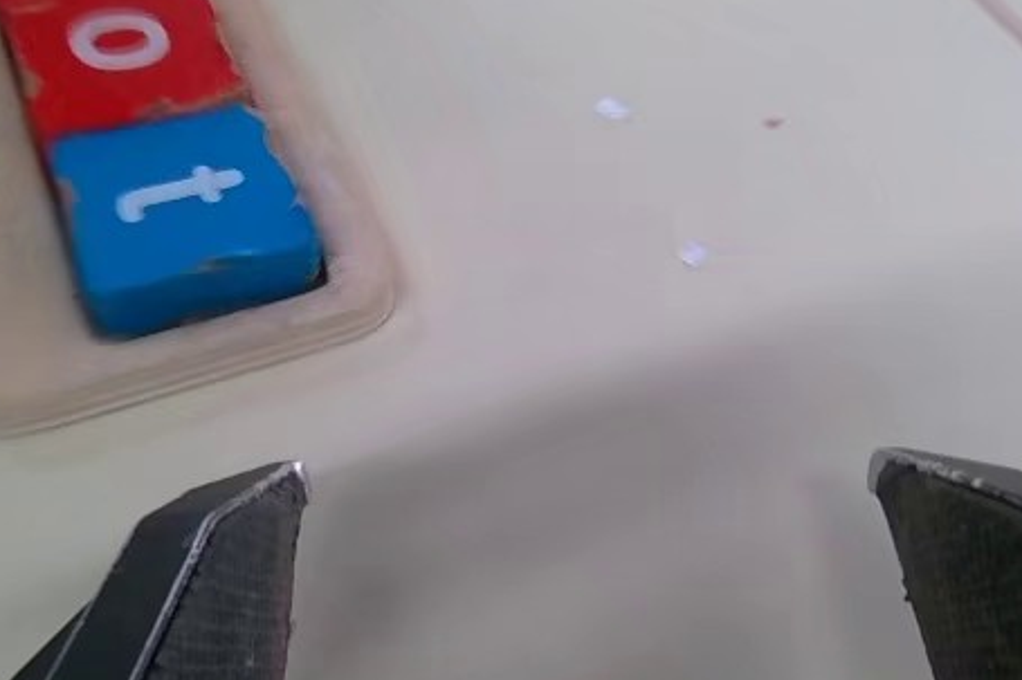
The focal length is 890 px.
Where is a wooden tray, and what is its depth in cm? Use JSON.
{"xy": [21, 353], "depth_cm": 11.5}
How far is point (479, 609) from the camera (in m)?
0.106
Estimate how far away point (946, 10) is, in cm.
18.4
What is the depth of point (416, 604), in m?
0.105
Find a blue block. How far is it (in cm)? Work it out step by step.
Location: (192, 227)
Edges: (72, 243), (295, 190)
Size in pixels = √((295 − 72)² + (243 − 190)²) = 229 px
Real size ≈ 3.1 cm
Distance = focal length × real size / size in pixels = 890 × 3.1 / 229 = 12.0 cm
